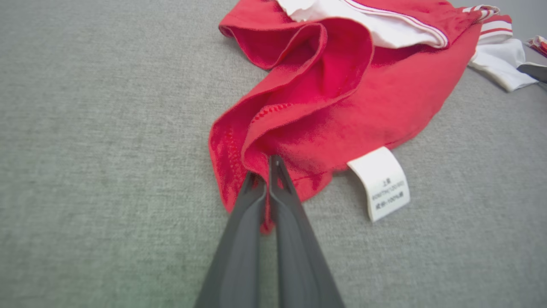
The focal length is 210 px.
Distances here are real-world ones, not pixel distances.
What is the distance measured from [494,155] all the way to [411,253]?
10.4 centimetres

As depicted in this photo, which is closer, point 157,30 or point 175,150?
point 175,150

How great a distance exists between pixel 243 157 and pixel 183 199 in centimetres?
3.2

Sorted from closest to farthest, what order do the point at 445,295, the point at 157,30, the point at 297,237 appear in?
1. the point at 297,237
2. the point at 445,295
3. the point at 157,30

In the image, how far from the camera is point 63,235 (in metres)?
0.078

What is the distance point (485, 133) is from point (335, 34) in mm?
133

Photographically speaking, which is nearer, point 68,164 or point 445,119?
point 68,164

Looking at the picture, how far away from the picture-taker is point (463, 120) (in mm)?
149

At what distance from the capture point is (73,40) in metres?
0.142

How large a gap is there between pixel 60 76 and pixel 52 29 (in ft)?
0.216

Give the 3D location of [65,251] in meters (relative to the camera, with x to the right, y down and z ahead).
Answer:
(-0.079, 0.039, 0.076)

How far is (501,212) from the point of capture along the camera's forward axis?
0.369ft

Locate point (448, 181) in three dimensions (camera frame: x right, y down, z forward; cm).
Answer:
(10.1, 1.9, 11.8)

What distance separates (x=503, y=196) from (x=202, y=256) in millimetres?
170

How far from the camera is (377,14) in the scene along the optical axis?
184 mm

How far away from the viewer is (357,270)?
0.288 feet

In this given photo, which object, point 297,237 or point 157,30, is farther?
point 157,30

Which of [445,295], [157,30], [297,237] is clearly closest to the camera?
[297,237]

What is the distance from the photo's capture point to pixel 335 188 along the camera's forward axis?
0.105 m

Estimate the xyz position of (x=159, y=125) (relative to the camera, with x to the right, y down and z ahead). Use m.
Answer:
(-0.060, -0.012, 0.110)

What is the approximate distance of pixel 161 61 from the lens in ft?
0.454

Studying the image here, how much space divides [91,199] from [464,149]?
0.209 m

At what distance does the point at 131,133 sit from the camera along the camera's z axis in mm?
105
